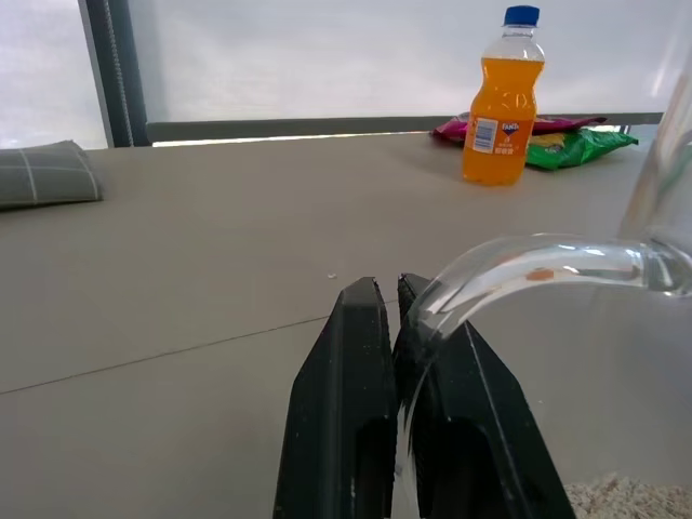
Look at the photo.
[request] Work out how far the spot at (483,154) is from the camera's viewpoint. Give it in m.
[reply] ~0.426 meters
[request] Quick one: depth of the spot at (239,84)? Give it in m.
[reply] ~0.656 meters
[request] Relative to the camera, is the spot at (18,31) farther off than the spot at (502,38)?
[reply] yes
